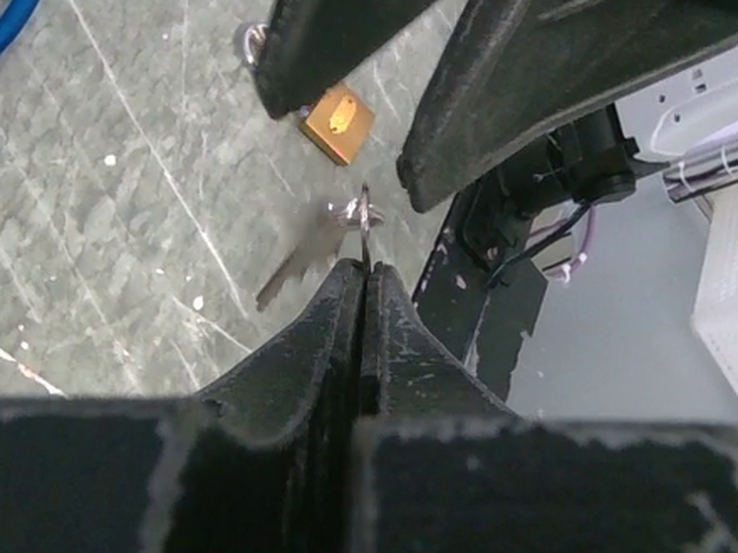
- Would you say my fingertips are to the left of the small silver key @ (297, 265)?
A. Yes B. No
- B.
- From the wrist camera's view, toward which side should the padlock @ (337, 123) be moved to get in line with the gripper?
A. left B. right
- B.
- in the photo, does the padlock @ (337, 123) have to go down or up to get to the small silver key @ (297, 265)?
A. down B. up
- A.
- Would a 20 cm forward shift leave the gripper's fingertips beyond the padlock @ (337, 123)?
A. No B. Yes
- A.
